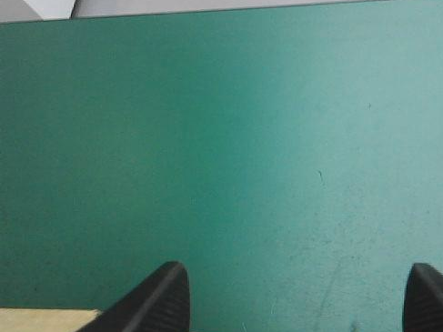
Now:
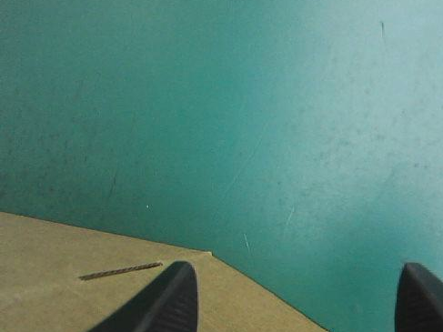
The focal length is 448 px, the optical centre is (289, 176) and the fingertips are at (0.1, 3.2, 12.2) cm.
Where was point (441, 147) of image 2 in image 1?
[365, 244]
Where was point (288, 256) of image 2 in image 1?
out of view
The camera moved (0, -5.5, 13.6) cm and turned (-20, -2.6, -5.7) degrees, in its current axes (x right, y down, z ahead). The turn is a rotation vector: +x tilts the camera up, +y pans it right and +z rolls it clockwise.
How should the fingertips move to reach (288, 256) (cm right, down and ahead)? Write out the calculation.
In image 1: out of view, so can't triangulate
Depth by eye ≈ 27.4 cm
Right of the camera = (x - centre x) · depth / focal length = (288 - 289) · 27.4 / 448 = -0.1 cm
Down from the camera = (y - centre y) · depth / focal length = (256 - 176) · 27.4 / 448 = 4.9 cm
Offset = (right, down, depth) - fingertips = (-0.1, 4.9, 27.4) - (0.1, 3.2, 12.2) = (-0.2, 1.7, 15.2) cm
Between the fingers? no
